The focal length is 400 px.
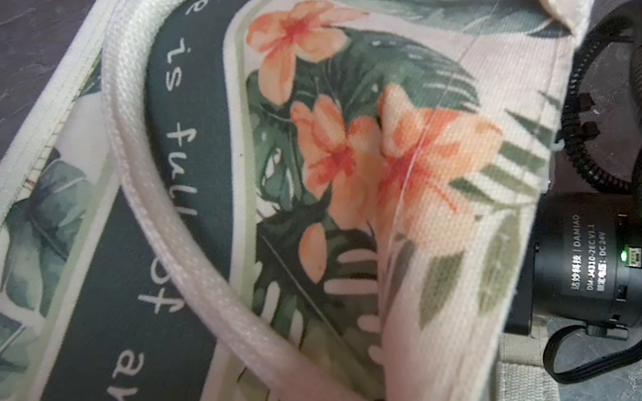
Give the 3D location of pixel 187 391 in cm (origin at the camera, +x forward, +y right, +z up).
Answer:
(14.3, -4.0, -5.7)

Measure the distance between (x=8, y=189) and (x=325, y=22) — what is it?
7.82 inches

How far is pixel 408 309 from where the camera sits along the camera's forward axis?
0.254 feet

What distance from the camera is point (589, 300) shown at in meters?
0.15

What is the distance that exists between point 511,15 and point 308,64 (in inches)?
2.58

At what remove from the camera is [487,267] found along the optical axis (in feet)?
0.23

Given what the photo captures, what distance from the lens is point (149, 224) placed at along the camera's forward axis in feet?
0.54

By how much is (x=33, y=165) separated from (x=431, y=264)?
0.24 meters

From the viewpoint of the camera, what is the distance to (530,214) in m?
0.07

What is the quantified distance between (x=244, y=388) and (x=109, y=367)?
6.0cm

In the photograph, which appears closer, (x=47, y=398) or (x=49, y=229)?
(x=47, y=398)

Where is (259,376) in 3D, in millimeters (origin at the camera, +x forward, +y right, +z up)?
(125, -16, -48)

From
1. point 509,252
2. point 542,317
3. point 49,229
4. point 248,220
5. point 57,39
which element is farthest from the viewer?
point 57,39

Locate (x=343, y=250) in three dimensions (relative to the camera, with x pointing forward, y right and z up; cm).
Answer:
(11.8, 0.7, -1.3)

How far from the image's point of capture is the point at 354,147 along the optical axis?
0.12 m

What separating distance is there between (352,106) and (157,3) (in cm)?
11.7

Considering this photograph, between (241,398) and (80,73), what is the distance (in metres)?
0.20

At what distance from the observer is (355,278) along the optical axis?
0.11 metres

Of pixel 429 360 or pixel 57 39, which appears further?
pixel 57 39

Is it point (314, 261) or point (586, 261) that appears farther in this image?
point (586, 261)

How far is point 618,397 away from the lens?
0.25m

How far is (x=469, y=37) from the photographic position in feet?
0.34

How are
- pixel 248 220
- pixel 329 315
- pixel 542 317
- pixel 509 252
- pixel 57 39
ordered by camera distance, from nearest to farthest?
pixel 509 252 → pixel 329 315 → pixel 248 220 → pixel 542 317 → pixel 57 39
